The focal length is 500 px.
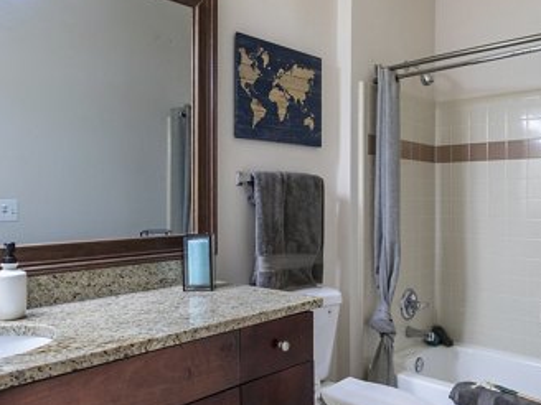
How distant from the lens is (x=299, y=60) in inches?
85.6

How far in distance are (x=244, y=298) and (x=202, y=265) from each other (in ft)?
0.76

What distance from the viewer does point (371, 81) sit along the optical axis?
8.03 feet

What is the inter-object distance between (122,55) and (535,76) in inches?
81.8

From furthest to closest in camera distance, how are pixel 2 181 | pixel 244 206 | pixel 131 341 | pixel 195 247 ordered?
pixel 244 206, pixel 195 247, pixel 2 181, pixel 131 341

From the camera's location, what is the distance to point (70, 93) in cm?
153

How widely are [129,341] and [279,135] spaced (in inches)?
48.9

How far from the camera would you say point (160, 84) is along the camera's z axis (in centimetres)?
173

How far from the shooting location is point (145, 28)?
5.58ft

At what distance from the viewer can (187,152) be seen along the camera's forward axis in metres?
1.77

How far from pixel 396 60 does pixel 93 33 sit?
1613 mm

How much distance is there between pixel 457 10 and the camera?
2.87m

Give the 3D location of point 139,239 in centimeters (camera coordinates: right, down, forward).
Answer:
(-42, 12, 164)

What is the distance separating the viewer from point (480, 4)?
9.11 feet

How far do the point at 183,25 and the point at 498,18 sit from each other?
72.4 inches

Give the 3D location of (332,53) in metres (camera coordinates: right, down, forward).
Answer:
(0.29, -0.70, 2.36)

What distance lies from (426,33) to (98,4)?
6.48ft

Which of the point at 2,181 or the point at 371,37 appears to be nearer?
the point at 2,181

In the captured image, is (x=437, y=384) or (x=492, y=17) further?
(x=492, y=17)

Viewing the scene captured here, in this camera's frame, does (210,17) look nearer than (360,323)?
Yes

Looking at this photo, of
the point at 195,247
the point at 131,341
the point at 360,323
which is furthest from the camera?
the point at 360,323

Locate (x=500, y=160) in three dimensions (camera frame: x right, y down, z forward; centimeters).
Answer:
(124, -23, 268)

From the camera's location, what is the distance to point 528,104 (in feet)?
8.49
